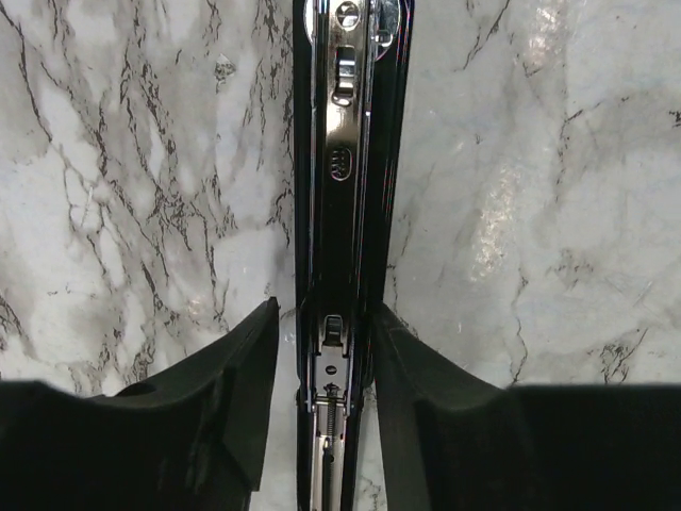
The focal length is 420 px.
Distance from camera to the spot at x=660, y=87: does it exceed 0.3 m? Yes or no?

No.

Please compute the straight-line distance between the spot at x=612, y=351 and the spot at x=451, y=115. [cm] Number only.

11.2

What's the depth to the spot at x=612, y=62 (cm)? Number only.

12.8

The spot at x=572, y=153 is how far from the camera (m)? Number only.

0.138

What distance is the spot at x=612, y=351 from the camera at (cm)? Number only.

16.2

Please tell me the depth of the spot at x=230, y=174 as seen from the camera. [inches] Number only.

5.9

